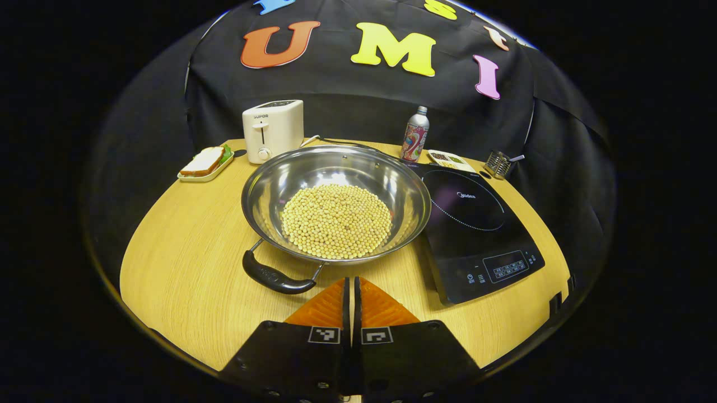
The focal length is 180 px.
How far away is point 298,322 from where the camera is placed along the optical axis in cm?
7.7

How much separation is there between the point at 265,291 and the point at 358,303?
0.134m

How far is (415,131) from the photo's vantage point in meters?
0.431

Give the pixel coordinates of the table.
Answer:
(185, 269)

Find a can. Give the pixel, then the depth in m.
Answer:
(415, 135), 0.438 m

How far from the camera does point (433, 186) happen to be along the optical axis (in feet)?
1.038

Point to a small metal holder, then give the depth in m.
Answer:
[499,163], 0.493 m

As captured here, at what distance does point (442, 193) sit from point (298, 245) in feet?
0.850

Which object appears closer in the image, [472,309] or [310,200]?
[472,309]

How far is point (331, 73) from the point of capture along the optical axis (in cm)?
49.5

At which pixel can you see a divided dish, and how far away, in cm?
[451,160], 53.6 cm

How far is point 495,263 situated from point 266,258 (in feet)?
1.009

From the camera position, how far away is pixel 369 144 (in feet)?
1.886

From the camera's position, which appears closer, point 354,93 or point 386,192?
point 386,192

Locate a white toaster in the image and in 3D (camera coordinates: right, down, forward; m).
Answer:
(274, 130), at (-0.183, -0.185, 0.333)

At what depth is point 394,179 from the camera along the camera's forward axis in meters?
0.305

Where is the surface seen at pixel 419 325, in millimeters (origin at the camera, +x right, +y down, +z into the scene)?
(31, 69, 67)

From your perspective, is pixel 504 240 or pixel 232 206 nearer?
pixel 504 240

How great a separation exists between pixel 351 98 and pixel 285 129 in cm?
37.9

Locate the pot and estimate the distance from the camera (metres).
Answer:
[336,204], 0.298 metres

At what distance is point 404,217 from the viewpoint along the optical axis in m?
0.264

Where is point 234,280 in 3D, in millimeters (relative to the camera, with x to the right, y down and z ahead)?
(-154, 108, 168)

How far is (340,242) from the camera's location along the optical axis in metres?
0.245
